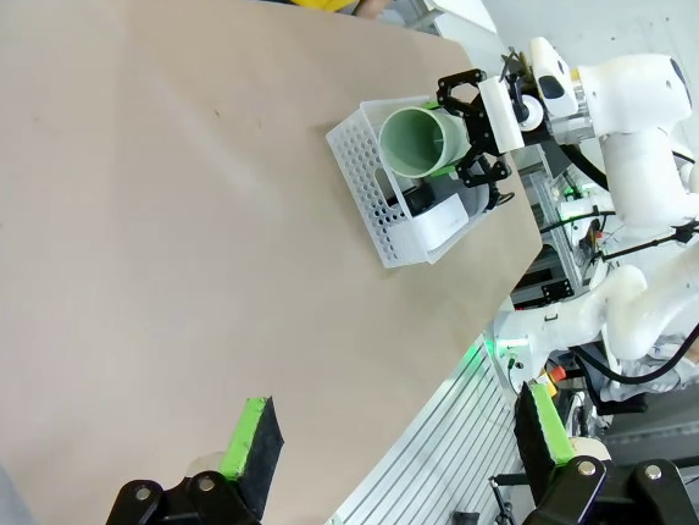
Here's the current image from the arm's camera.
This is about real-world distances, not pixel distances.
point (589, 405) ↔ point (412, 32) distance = 120.4 centimetres.
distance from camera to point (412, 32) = 86.4 centimetres.
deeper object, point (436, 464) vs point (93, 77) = Point (436, 464).
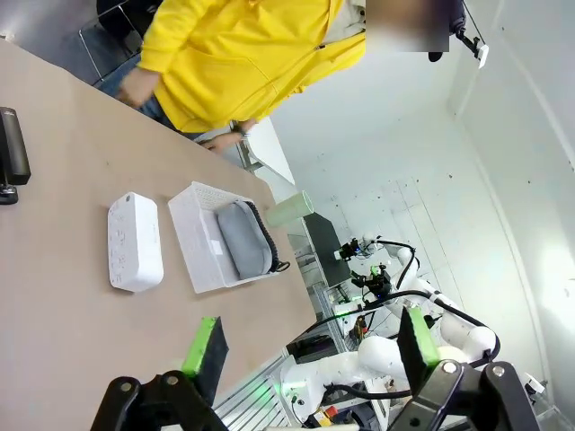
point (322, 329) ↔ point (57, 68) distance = 195.8 centimetres.
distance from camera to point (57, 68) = 41.9 centimetres.
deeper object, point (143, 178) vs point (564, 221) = Point (564, 221).
